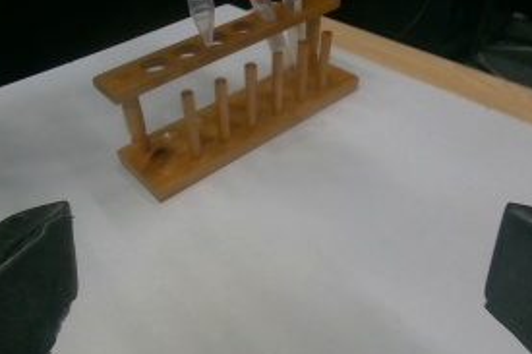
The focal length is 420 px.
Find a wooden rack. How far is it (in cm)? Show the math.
Location: (171, 157)
Edge pixels: (215, 42), (257, 146)
Apparent size = sqrt((257 - 215)^2 + (146 - 42)^2) = 112 px
Real size ≈ 9.2 cm
Distance from the camera = focal length * real size / apparent size = 420 * 9.2 / 112 = 34.5 cm
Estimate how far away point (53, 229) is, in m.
0.08
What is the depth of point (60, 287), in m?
0.08
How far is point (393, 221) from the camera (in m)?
0.30
